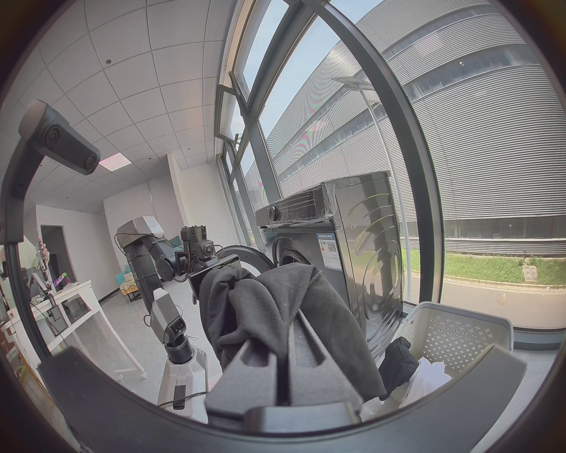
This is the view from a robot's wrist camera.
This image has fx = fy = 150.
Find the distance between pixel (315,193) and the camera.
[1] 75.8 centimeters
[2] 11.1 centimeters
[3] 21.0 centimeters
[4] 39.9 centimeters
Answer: 4
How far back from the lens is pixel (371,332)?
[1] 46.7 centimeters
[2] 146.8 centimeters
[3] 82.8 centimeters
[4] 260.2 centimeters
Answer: 1
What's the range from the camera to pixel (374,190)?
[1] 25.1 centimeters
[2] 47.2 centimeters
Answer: 2
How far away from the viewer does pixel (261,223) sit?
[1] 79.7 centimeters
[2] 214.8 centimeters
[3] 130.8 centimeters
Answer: 1
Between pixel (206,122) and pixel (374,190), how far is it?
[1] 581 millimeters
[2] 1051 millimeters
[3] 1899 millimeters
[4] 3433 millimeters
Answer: 4
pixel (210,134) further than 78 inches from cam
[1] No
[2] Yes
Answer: 2
